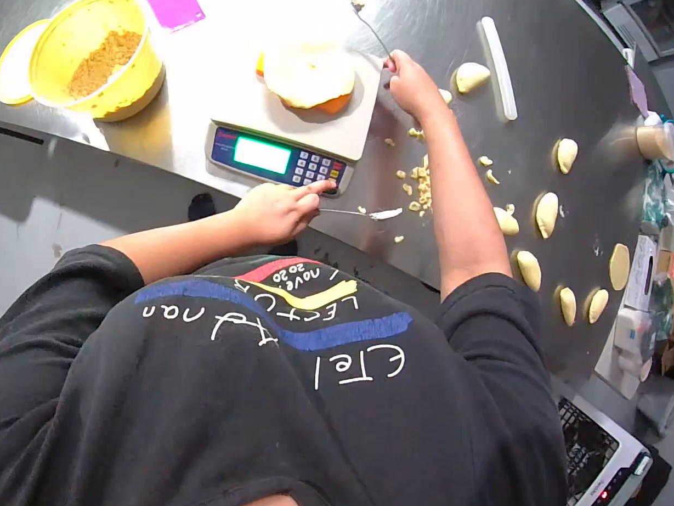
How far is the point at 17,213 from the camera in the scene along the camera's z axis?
42.04 inches

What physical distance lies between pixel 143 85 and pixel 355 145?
0.313 meters

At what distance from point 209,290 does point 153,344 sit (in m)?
0.051

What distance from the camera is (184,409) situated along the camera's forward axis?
0.413ft

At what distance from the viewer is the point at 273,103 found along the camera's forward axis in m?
0.422

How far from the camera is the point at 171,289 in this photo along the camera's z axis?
178mm

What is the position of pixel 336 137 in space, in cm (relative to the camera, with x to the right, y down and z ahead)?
(0.5, -15.6, 44.0)

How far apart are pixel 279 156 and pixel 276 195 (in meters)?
0.067

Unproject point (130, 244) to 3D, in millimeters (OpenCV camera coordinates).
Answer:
(-202, -12, 289)

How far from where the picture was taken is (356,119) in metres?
0.443

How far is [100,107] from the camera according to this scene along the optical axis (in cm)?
34.3

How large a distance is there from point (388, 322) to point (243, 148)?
0.341 metres

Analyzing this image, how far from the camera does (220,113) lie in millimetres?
422

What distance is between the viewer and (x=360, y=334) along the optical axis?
209 millimetres

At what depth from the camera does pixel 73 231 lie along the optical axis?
1.153m

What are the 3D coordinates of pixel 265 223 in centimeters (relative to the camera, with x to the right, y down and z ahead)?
(-8.9, -3.8, 41.5)

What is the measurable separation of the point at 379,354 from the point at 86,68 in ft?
1.956

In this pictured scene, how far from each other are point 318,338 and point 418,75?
37.4 cm
